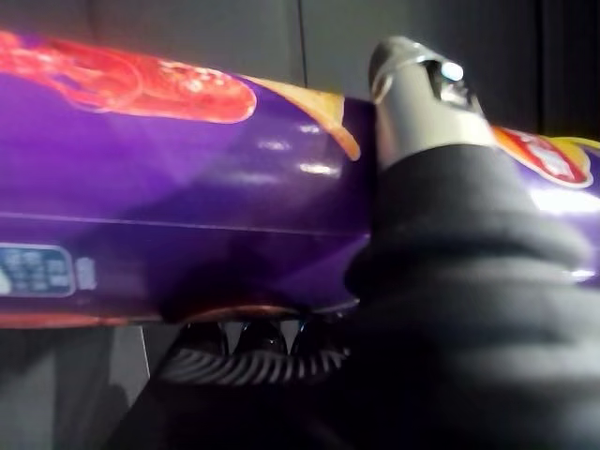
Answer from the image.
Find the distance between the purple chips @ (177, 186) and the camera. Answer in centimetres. 6.5
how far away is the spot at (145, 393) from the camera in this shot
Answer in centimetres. 6.9
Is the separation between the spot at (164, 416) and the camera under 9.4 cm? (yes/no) Yes.
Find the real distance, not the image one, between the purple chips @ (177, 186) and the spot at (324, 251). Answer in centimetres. 4.0
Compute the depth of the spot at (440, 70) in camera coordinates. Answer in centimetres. 7.2
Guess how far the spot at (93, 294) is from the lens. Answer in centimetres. 7.2
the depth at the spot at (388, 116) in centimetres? 7.3
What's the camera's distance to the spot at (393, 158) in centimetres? 6.7
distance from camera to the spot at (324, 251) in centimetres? 7.8
